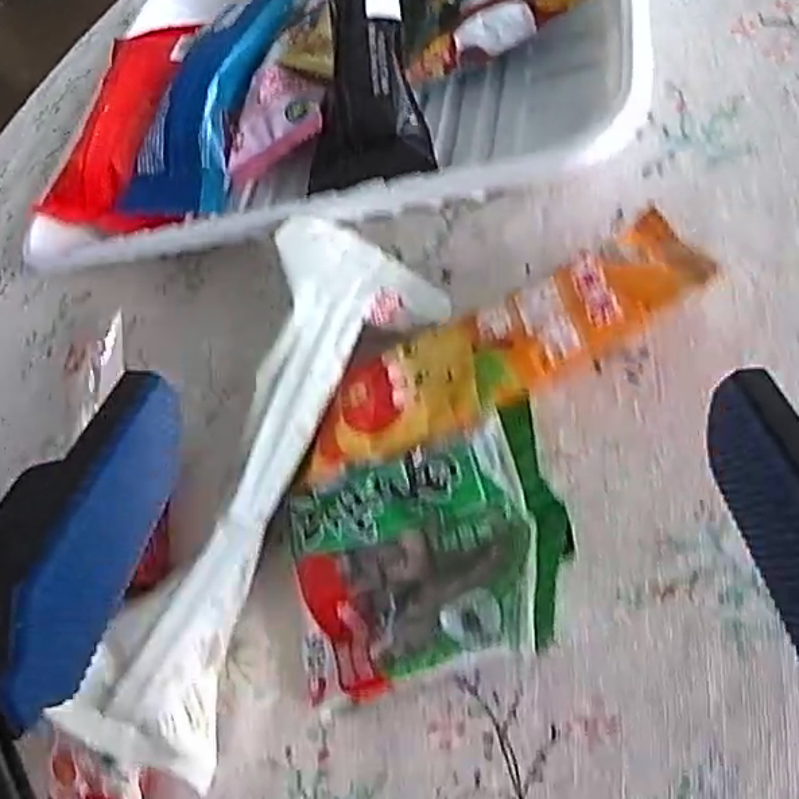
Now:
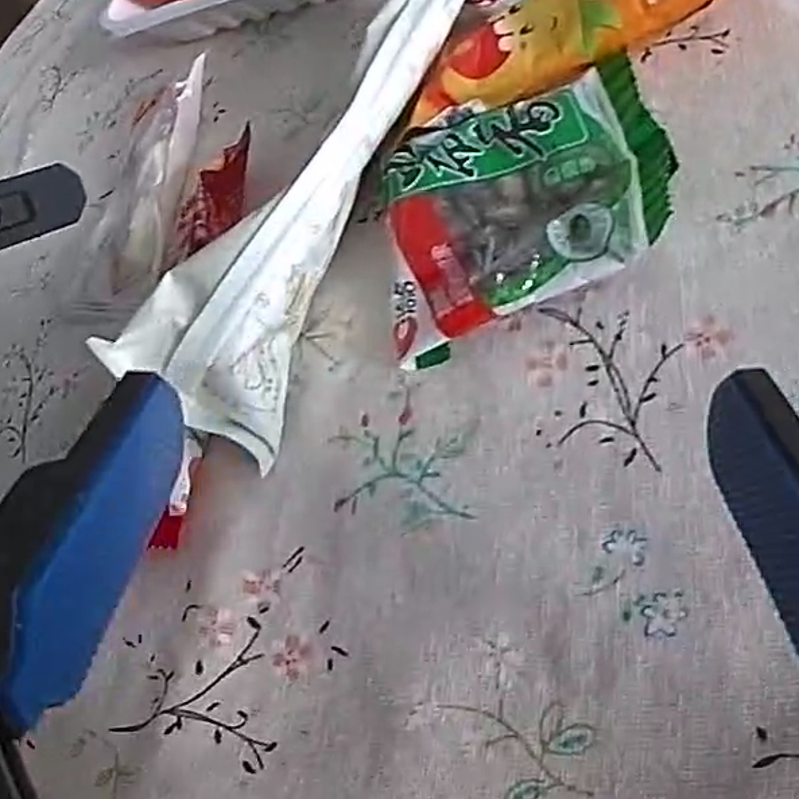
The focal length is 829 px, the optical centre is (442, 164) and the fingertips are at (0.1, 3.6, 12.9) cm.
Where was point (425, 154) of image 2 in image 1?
[325, 507]
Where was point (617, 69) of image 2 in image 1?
[520, 419]
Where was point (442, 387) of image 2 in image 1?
[354, 734]
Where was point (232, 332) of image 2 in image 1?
[155, 697]
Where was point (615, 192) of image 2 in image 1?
[510, 571]
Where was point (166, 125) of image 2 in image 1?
[92, 387]
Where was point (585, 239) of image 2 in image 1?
[476, 630]
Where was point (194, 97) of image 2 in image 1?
[117, 357]
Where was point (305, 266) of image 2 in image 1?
[216, 630]
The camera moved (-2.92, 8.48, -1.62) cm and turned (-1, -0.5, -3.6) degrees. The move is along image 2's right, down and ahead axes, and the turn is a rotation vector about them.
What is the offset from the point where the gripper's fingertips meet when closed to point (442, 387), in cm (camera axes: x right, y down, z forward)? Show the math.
In image 1: (354, 734)
Lens distortion: too large to triangulate
Estimated depth ≈ 18.8 cm
Right of the camera = (x − centre x) × depth ÷ focal length = (442 − 442) × 18.8 ÷ 829 = 0.0 cm
Down from the camera = (y − centre y) × depth ÷ focal length = (387 − 164) × 18.8 ÷ 829 = 5.1 cm
From the fingertips = (right, down, depth) − fingertips = (0.0, 5.1, 18.8) − (0.1, 3.6, 12.9) = (-0.1, 1.5, 5.9) cm
Between the fingers? no
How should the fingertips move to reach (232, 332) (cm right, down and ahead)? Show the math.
In image 1: (155, 697)
Lens distortion: too large to triangulate
Estimated depth ≈ 18.2 cm
Right of the camera ≈ -4.8 cm
Down from the camera ≈ 3.8 cm
From the fingertips = (right, down, depth) − fingertips = (-4.8, 3.8, 18.2) − (0.1, 3.6, 12.9) = (-4.9, 0.2, 5.3) cm
Between the fingers? no
